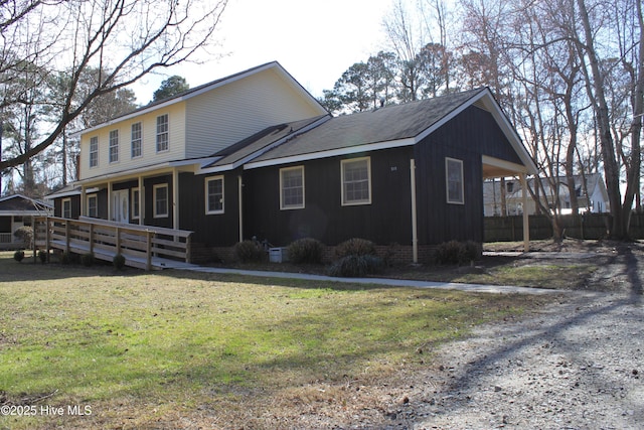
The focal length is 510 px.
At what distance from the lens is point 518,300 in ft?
25.6

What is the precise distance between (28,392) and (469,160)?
1422 centimetres

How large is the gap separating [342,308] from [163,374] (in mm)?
3481

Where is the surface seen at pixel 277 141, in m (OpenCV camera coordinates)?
(-1.56, -2.55, 17.72)

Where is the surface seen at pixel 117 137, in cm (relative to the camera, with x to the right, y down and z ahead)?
(-896, -339, 2230)

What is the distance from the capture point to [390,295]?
8586mm

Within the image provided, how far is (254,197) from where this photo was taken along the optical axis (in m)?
17.0

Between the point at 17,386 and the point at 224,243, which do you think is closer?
the point at 17,386

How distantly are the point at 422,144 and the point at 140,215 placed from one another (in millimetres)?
12037

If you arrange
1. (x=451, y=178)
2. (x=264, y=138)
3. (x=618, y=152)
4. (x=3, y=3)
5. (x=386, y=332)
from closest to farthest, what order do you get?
(x=386, y=332)
(x=3, y=3)
(x=451, y=178)
(x=264, y=138)
(x=618, y=152)

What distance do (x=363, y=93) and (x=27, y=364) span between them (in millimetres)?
37704

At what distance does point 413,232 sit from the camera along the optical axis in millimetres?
13164

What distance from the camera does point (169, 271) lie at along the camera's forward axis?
14.3 metres

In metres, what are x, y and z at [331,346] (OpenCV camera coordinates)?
(0.10, 1.35, 5.20)

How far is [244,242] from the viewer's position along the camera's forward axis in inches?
618

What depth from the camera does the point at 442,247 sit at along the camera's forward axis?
13.3 metres

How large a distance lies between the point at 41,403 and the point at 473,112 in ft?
49.3

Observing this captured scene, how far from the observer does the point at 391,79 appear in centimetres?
3734

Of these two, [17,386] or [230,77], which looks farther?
[230,77]

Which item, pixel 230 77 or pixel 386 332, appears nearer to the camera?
pixel 386 332

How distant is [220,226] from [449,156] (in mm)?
7817

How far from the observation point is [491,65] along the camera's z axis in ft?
70.4

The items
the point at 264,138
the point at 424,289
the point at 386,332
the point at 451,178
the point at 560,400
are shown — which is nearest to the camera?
the point at 560,400
